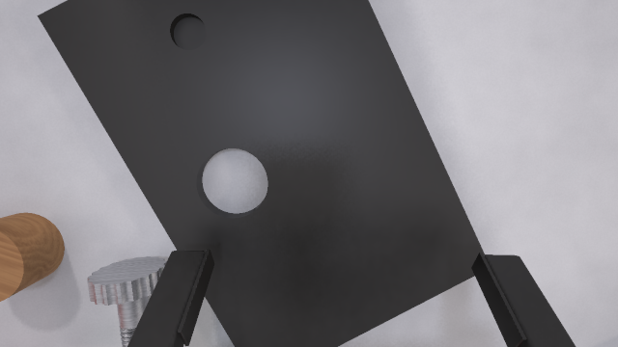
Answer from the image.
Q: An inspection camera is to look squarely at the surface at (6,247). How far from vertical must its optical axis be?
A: 0°
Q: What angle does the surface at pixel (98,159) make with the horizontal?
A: 0°
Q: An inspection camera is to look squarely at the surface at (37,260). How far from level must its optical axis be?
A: 0°
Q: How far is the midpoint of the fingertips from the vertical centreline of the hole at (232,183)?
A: 2 inches
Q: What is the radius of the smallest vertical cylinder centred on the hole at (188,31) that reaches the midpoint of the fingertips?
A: 4 inches
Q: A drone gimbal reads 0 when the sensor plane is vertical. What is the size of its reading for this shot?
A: 83°
